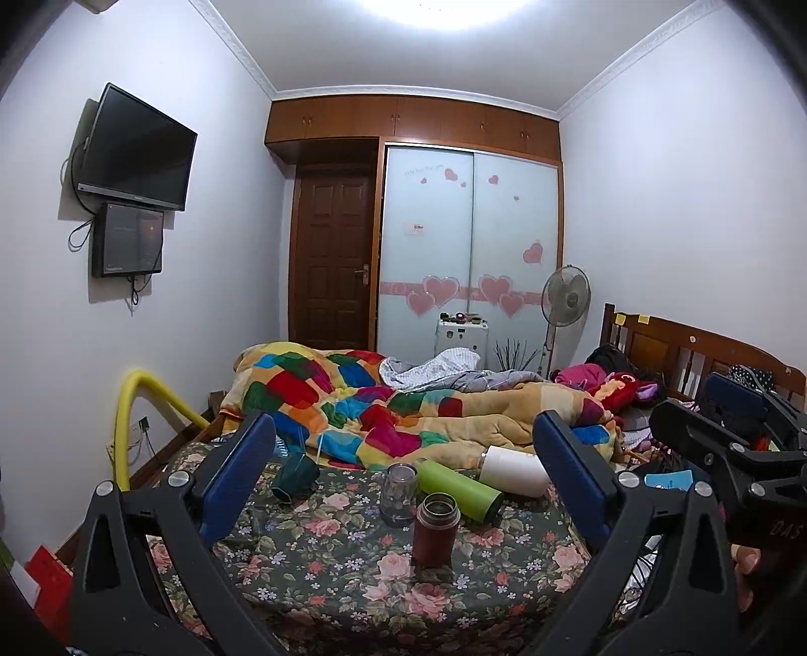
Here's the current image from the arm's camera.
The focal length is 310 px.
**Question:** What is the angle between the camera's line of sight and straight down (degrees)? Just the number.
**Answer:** 77

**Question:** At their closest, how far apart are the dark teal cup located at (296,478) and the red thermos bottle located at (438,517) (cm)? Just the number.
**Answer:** 23.2

